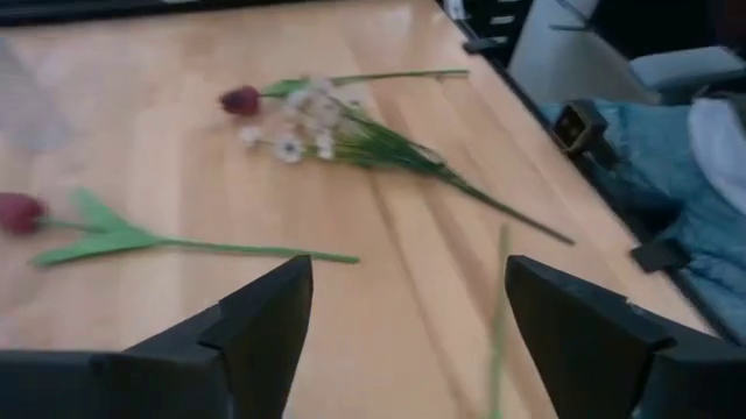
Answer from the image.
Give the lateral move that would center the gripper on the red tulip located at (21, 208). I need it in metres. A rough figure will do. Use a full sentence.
The TCP must translate sideways to align with the red tulip located at (21, 208), by 0.32 metres to the left.
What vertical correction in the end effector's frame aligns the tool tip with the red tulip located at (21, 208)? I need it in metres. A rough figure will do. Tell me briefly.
Move the gripper 0.05 metres down.
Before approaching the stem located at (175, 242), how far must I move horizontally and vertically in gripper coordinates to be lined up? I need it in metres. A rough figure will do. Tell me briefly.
Shift 0.19 metres to the left and 0.09 metres down.
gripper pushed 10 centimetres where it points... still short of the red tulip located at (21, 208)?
Yep.
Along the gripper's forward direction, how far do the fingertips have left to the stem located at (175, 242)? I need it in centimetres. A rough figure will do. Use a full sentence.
In the gripper's forward direction, the gap from the tips to the stem located at (175, 242) measures 21 centimetres.
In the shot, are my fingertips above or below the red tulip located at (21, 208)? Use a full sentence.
In the shot, the fingertips are below the red tulip located at (21, 208).
